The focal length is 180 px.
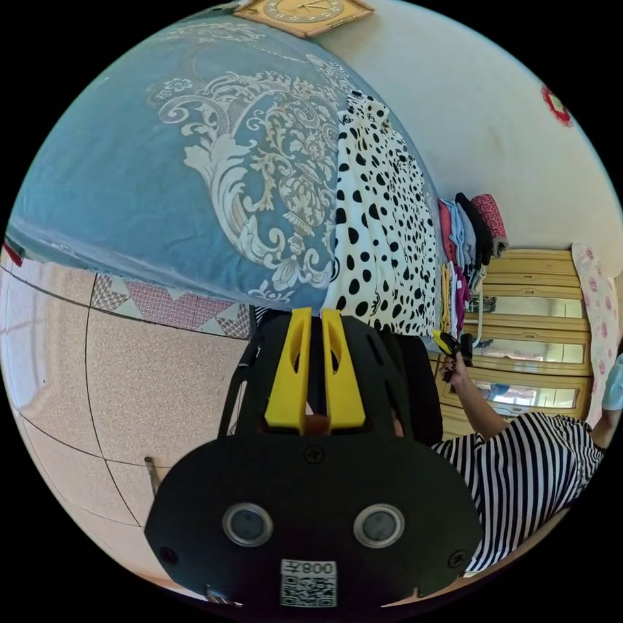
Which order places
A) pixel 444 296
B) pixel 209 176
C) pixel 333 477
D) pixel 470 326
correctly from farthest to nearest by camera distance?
pixel 470 326, pixel 444 296, pixel 209 176, pixel 333 477

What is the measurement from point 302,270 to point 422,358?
0.44 meters

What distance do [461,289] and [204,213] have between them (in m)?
1.03

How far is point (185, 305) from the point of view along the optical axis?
0.52 meters

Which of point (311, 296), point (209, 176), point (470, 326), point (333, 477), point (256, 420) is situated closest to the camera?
point (333, 477)

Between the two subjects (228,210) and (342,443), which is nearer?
(342,443)

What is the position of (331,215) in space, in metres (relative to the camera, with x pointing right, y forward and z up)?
(0.024, 0.219, 0.132)

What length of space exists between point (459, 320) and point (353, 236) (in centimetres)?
83.1

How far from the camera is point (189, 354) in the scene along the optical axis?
521mm

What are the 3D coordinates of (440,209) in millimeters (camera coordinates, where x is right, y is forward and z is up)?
(768, 831, 641)

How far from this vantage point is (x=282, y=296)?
0.664ft

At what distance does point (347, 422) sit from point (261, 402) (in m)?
0.04

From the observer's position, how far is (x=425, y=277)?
46.5 centimetres

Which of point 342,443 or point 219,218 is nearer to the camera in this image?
point 342,443

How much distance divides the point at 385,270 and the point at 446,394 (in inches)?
67.53

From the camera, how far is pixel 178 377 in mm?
489

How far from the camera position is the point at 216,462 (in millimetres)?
42

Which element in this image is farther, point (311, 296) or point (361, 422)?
point (311, 296)

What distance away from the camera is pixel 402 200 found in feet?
1.21

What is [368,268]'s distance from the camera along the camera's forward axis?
0.845 feet

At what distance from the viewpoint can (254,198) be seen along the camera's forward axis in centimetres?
14.8

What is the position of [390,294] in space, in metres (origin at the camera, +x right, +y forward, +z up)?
(0.140, 0.312, 0.038)

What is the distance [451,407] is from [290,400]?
6.243 feet
